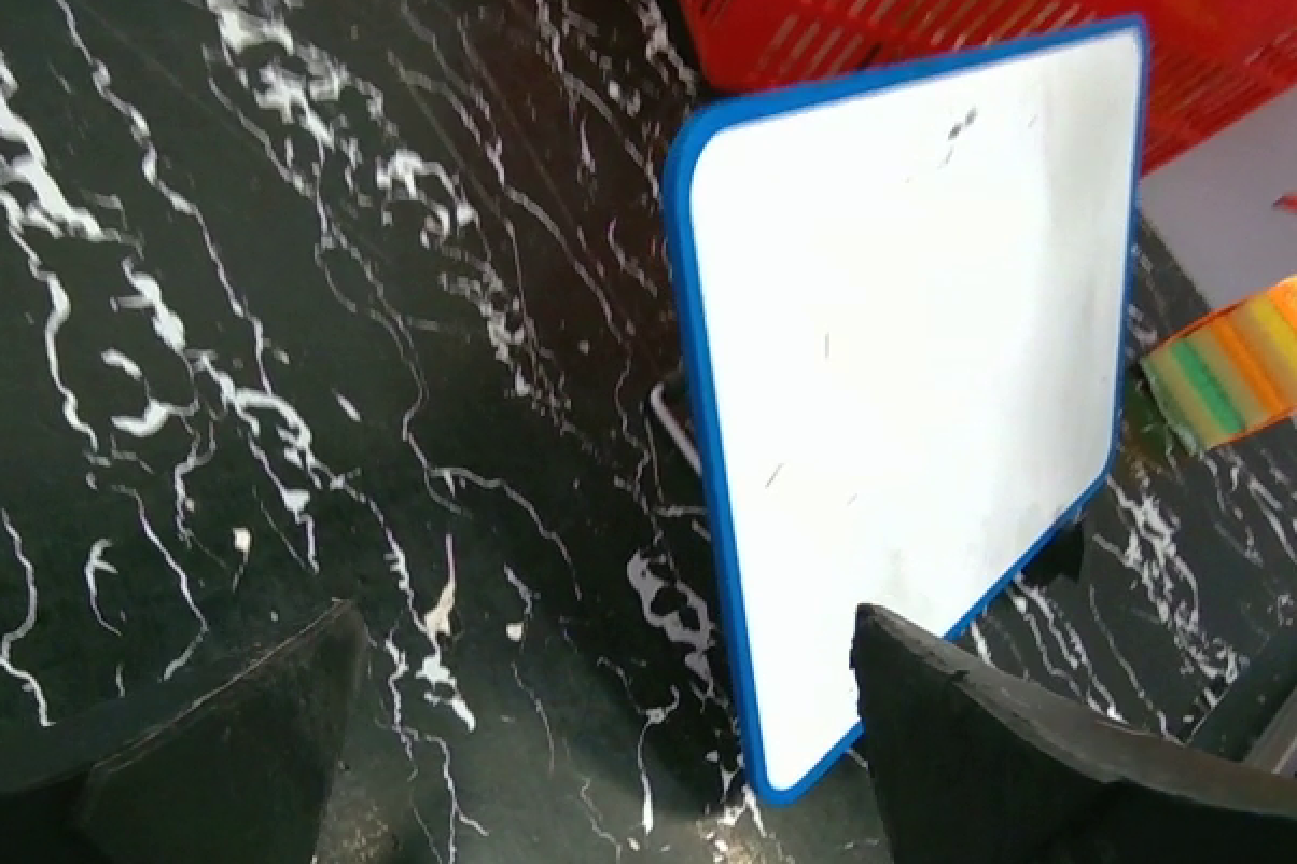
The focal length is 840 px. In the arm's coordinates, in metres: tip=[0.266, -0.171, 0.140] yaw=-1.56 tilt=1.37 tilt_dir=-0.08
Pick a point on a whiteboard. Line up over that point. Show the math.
Whiteboard: at (901, 240)
Going straight down, the gripper lands at: (425, 762)
Error right in the picture ≈ 0.099 m
Error up in the picture ≈ 0.141 m
Picture right, in the arm's axes = (cos(yaw), sin(yaw)) = (cos(-1.56), sin(-1.56)) = (0.011, -1.000)
Picture up, in the arm's axes = (-sin(yaw), cos(yaw)) = (1.000, 0.011)
Move = error right × picture right + error up × picture up = 0.099 × (0.011, -1.000) + 0.141 × (1.000, 0.011) = (0.142, -0.097) m
New position = tip + move = (0.266, -0.171) + (0.142, -0.097) = (0.408, -0.268) m
Length of the move = √(0.142² + (-0.097)²) = 0.172 m
Lined up to begin with (within 0.02 m)? 0.172 ≥ 0.02, so no
